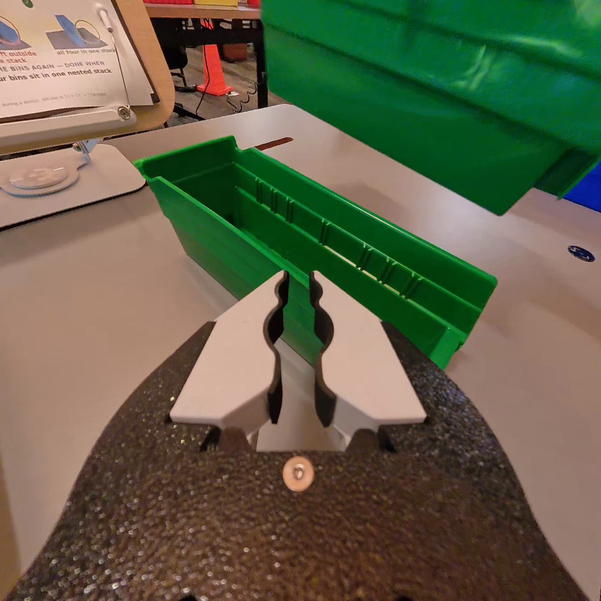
Euclidean distance the point at (18, 549) to the point at (37, 446) (inches): 2.2
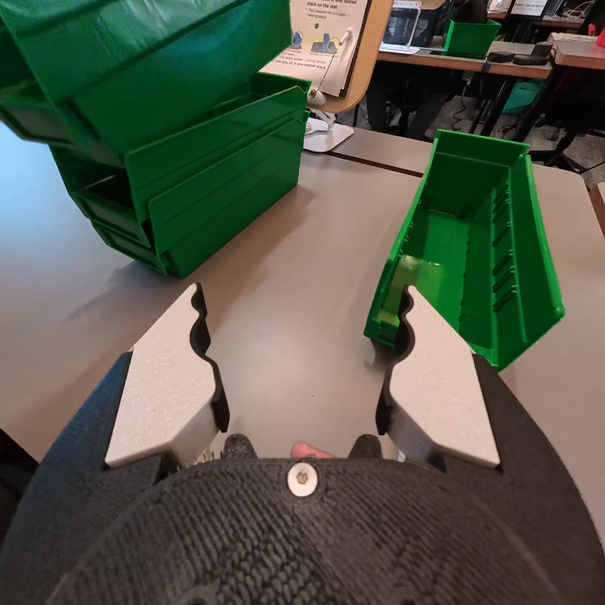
Euclidean distance the point at (89, 277) to the point at (438, 200) (inches): 18.7
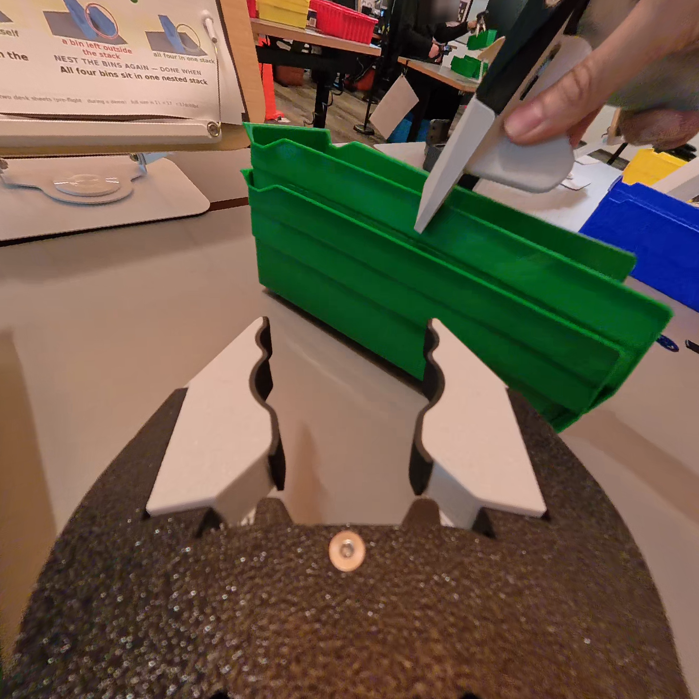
Euclidean distance the point at (408, 375) to the point at (374, 60) (inches): 221.3
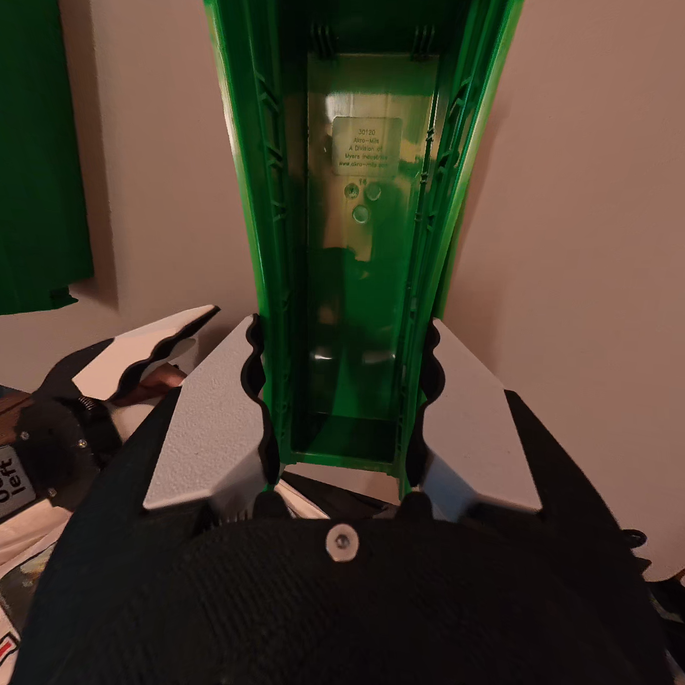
Euclidean distance the point at (337, 455) to the point at (110, 365) (inches): 6.2
